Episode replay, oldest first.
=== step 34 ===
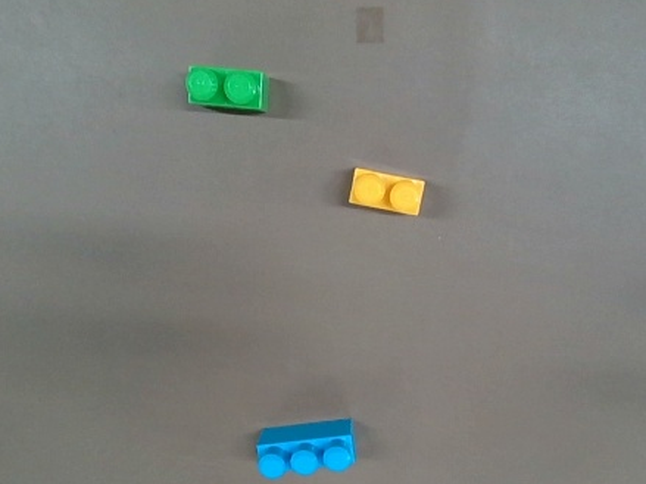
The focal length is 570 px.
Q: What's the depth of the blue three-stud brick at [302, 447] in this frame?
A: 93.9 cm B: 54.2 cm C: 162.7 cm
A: B
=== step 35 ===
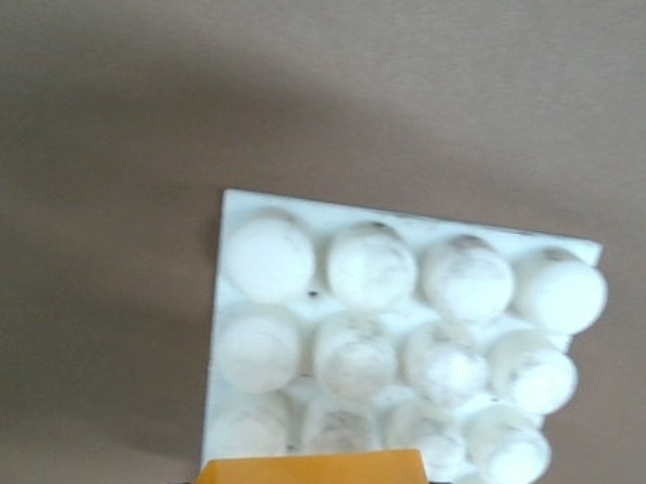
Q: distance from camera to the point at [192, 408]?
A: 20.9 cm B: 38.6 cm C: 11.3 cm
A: A
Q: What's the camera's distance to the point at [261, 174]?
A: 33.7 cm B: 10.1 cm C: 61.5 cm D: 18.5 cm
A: D
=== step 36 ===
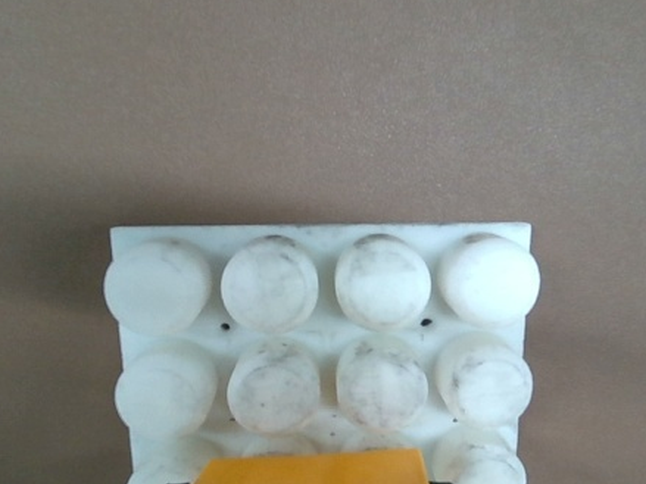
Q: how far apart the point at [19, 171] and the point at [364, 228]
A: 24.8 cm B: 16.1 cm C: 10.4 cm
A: C
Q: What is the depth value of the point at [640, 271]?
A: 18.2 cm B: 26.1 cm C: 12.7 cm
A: A
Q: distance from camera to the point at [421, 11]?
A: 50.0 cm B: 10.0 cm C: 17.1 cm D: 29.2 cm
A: C
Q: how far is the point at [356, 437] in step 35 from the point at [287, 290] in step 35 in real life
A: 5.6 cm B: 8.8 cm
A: A
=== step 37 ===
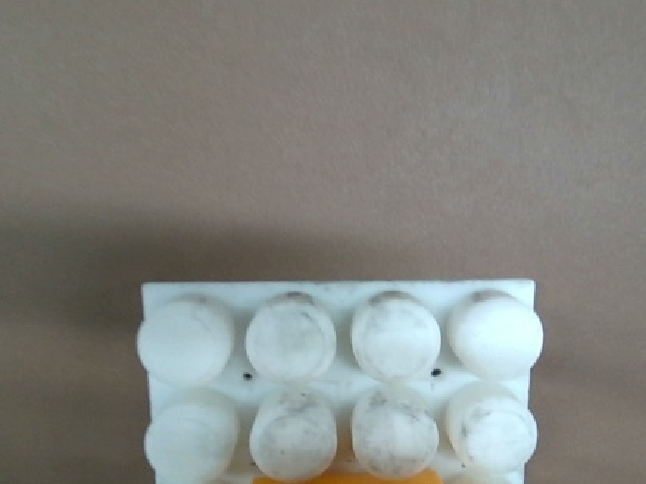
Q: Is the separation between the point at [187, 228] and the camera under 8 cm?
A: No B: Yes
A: A
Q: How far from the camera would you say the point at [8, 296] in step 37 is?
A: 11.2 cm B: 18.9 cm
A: B
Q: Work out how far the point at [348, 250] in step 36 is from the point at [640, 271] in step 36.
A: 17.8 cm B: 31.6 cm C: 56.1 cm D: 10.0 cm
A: D
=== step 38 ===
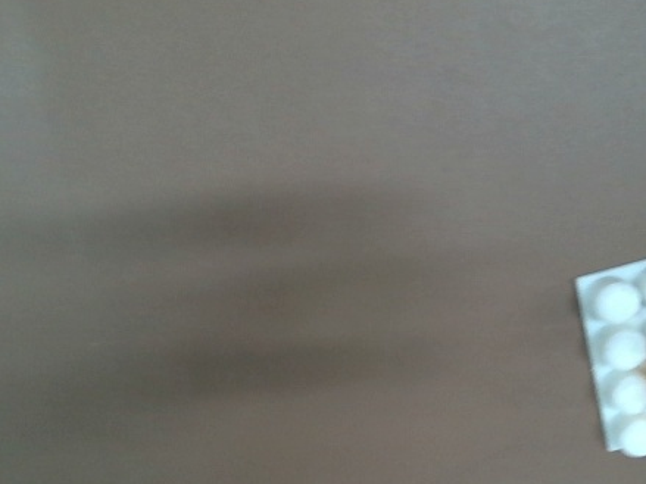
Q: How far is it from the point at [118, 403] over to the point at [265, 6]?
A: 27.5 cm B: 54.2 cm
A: A
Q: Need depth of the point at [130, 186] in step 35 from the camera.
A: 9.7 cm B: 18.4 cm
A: B
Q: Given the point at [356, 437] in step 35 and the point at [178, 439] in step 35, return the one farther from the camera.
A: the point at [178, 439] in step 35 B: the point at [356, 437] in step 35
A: A
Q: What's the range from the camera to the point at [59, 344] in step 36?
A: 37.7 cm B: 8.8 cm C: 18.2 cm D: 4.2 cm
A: C
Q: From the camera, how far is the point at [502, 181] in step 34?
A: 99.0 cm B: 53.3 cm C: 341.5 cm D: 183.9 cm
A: B
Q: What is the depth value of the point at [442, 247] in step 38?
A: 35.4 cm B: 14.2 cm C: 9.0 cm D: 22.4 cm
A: A
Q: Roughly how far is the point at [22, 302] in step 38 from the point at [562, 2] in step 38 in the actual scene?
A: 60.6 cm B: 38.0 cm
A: B
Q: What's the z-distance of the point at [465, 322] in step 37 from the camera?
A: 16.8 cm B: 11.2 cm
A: A
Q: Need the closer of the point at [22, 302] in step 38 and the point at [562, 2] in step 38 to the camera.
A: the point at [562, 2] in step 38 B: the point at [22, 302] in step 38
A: A
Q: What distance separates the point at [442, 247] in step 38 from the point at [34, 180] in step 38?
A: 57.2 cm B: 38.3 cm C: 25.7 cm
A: C
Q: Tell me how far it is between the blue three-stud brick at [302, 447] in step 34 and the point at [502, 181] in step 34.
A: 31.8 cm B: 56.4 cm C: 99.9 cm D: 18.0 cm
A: A
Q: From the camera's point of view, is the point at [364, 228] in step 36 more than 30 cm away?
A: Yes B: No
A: B
